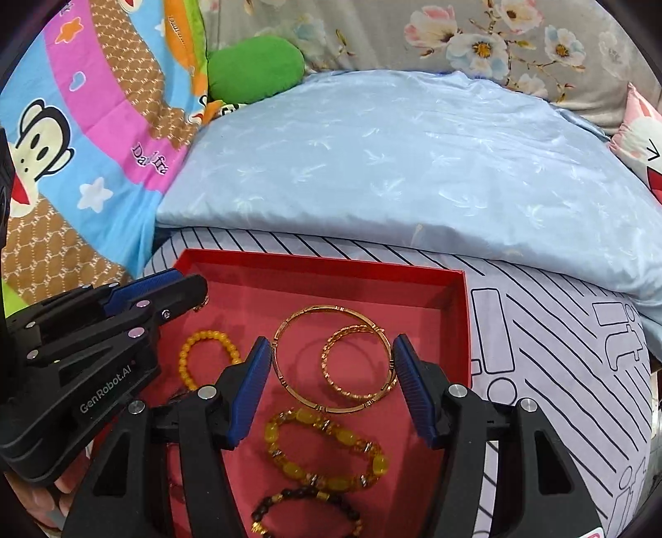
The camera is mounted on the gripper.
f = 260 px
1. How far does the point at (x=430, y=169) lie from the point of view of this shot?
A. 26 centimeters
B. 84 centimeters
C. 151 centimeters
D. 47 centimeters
A. 26 centimeters
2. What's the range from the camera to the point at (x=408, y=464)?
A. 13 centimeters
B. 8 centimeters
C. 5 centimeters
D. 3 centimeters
A. 13 centimeters
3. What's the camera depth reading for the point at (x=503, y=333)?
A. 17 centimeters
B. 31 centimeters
A. 17 centimeters
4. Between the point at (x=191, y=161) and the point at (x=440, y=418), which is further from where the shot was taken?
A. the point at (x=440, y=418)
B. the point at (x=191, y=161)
B. the point at (x=191, y=161)
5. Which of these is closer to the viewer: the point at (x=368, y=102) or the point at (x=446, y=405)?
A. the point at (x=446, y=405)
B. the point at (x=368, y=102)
A. the point at (x=446, y=405)
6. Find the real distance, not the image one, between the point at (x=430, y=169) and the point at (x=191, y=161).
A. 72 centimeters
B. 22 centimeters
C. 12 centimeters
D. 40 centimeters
D. 40 centimeters
